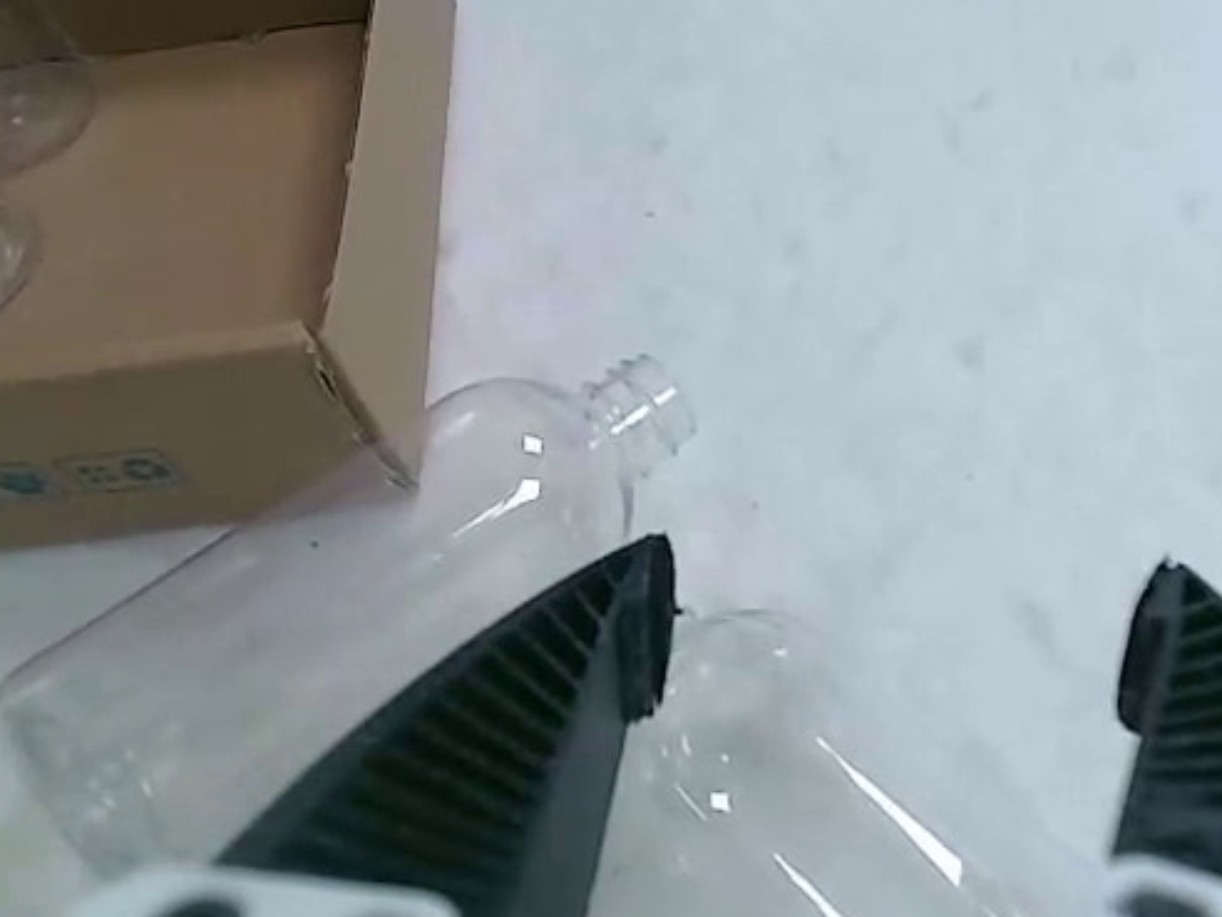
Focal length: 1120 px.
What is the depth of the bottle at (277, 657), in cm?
19.8
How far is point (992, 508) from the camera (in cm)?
20.8
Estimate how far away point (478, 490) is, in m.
0.22
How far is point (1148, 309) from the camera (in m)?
0.23
